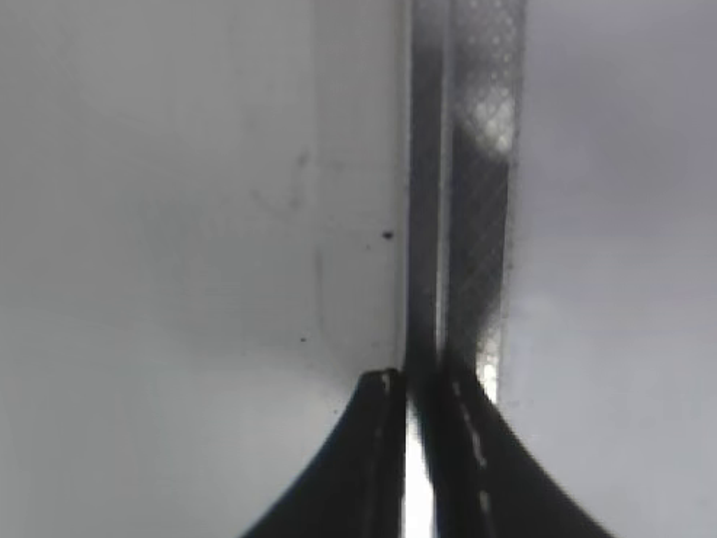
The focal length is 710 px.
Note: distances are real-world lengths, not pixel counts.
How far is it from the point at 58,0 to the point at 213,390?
74 mm

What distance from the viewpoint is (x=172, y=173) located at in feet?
0.41

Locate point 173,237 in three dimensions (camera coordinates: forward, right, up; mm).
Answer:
(130, -33, 6)

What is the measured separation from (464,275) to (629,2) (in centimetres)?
5.3

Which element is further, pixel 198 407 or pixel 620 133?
pixel 198 407

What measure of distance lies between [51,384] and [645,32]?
124mm

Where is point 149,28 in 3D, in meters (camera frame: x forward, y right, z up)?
(0.116, -0.034, 0.039)

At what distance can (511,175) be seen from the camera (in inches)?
4.84

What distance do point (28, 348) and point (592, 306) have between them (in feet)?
0.34

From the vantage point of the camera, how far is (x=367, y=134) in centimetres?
12.2

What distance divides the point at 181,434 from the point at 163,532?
0.03 meters

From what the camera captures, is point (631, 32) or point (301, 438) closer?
point (631, 32)

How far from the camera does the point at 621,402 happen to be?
0.14 metres

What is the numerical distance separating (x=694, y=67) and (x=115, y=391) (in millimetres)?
120

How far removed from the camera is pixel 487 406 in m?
0.10

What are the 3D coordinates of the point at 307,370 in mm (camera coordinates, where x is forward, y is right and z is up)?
(140, -10, -20)

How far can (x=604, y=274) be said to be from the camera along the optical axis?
13.0 cm

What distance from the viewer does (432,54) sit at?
116 millimetres

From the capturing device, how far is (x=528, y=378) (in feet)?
0.45

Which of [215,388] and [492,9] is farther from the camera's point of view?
[215,388]

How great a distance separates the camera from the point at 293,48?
0.12 metres
